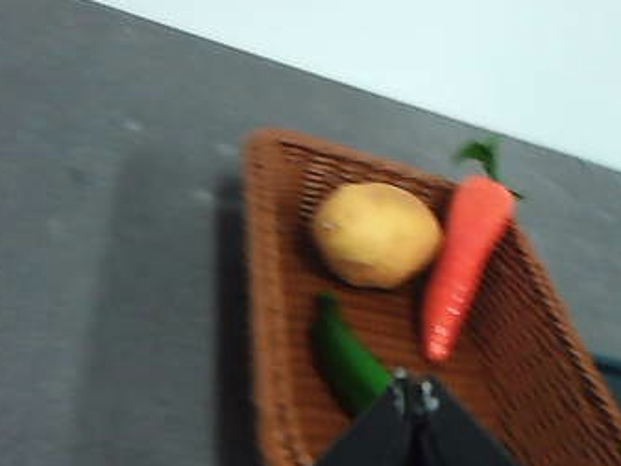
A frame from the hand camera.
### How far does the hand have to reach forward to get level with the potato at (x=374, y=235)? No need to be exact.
~35 cm.

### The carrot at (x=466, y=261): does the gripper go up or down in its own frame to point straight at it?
Down.

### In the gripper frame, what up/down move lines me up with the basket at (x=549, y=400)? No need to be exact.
Down 17 cm.

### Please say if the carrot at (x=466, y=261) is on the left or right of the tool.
Right.

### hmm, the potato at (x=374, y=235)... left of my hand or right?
Left.

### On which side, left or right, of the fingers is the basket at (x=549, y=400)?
Right.

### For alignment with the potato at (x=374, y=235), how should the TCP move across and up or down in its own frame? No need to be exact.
Left 2 cm, then down 10 cm.

